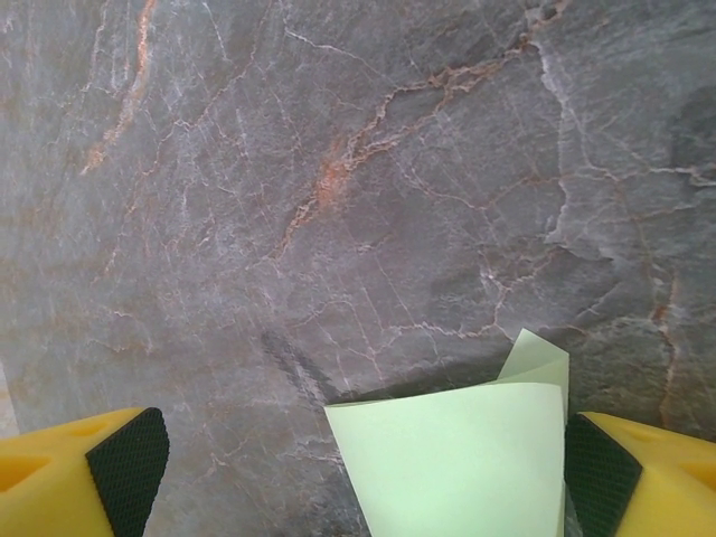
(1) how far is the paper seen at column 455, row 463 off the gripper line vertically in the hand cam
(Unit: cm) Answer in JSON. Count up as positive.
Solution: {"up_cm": -2.1}
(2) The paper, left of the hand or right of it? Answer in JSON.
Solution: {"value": "right"}
